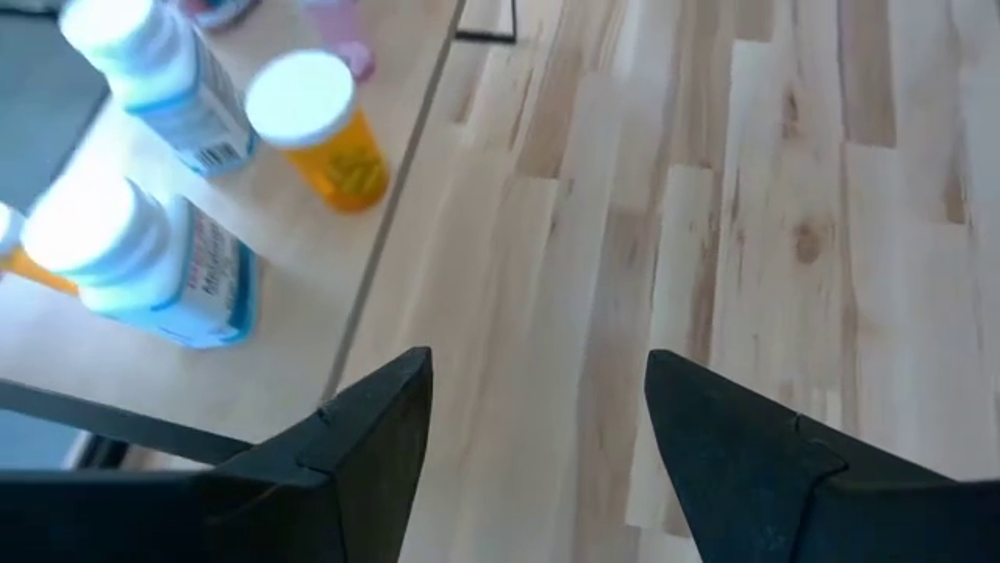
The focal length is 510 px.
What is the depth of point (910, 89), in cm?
43.0
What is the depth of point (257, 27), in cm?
31.9
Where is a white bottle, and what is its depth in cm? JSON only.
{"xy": [133, 36], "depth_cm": 21.0}
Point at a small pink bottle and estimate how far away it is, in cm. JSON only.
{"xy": [341, 38], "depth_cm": 28.6}
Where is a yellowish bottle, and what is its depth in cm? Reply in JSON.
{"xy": [303, 108], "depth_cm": 20.5}
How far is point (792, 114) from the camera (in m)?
0.43
